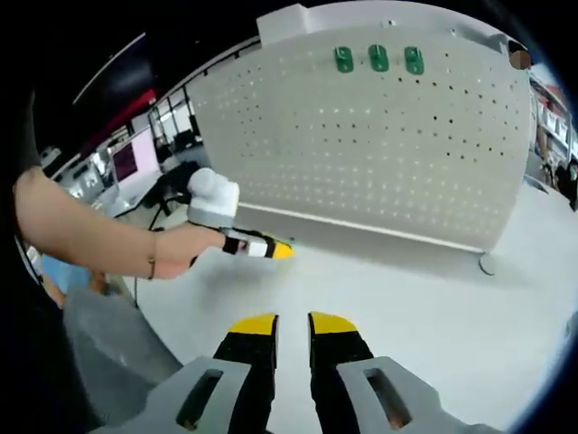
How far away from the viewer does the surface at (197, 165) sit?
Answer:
2387 millimeters
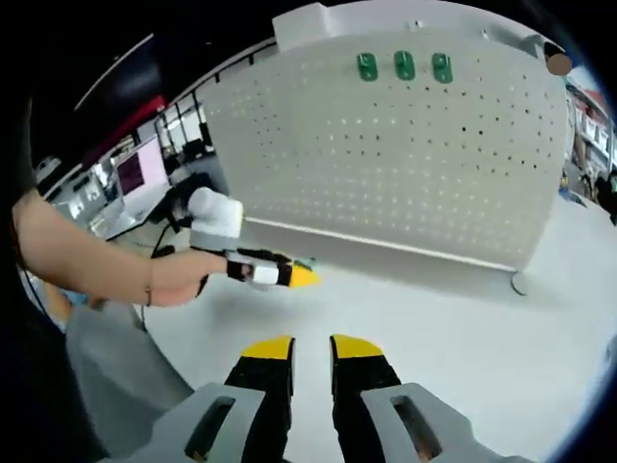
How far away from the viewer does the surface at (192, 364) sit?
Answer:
233 millimeters
